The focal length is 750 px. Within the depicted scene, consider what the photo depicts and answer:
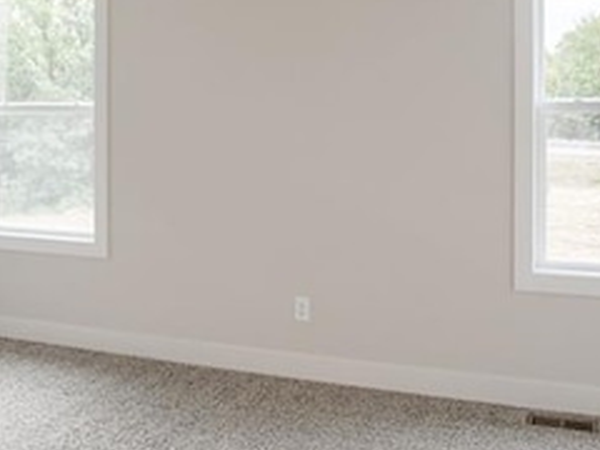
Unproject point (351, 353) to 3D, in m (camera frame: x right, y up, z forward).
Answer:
(0.25, -0.59, 3.65)

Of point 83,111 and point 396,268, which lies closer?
point 396,268

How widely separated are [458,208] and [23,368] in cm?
231

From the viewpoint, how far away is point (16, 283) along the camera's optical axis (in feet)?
14.4

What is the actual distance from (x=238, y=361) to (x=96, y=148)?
136 centimetres

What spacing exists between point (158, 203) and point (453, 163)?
5.13 ft

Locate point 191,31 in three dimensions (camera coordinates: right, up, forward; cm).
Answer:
(-56, 101, 375)

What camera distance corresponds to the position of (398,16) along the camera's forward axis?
3.32m

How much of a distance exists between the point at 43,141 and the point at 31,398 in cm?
150

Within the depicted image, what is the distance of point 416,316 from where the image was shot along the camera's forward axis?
3512 millimetres

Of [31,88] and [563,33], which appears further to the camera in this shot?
[31,88]

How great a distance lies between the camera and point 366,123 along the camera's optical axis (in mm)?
3465

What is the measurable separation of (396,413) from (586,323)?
896 mm

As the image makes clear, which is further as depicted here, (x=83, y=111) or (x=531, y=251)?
(x=83, y=111)

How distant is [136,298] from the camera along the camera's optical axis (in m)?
4.08

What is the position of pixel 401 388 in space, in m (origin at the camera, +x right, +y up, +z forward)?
(0.47, -0.73, 3.57)

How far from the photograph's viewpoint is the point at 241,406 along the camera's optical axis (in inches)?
135

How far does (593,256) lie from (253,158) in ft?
5.38

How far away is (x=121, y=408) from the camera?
3412 millimetres

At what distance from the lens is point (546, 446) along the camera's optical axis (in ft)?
9.87

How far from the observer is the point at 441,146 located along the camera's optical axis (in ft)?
11.0
